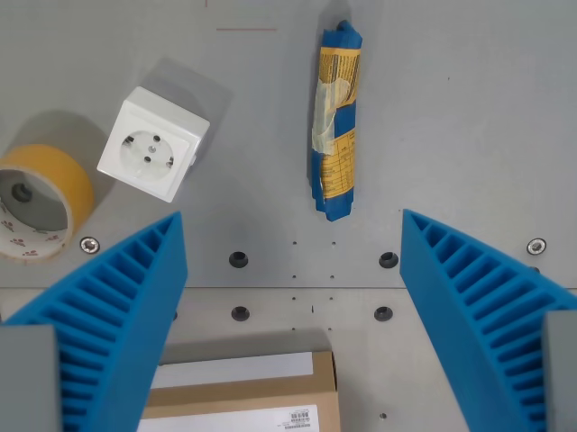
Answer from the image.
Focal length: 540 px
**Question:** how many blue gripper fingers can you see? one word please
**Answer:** two

**Question:** the brown cardboard box at (243, 400) vs the point at (336, 121), which is further away
Answer in a sentence.
**Answer:** Of the brown cardboard box at (243, 400) and the point at (336, 121), the one with the larger depth is the brown cardboard box.

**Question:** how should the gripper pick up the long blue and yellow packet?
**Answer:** gently, across its narrow middle

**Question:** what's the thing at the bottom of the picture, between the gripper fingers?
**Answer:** a brown cardboard box

